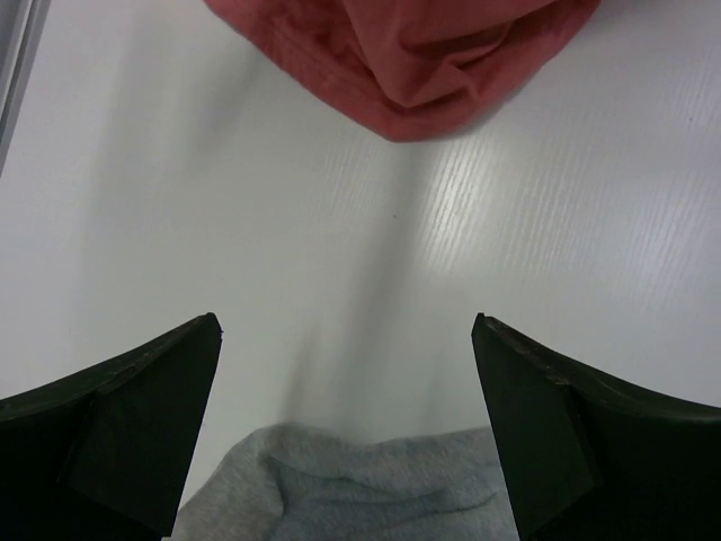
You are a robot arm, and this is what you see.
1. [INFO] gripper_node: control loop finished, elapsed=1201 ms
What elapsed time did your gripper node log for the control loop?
The logged elapsed time was 1201 ms.
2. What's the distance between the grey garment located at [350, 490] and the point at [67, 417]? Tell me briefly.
I get 26.9 centimeters.
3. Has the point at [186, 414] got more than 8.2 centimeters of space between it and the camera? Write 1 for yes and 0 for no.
1
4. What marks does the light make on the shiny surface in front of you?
Pale, streaky parallel lines
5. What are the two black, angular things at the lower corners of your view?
My gripper's fingers
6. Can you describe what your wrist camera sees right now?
I see a shiny, pale surface with a piece of red fabric at the top and a piece of grey fabric at the bottom. My two dark gripper fingers reach in from the lower left and lower right corners. Light reflects off the surface in faint streaks.
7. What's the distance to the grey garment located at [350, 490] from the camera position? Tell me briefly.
Looks like 30.7 centimeters.
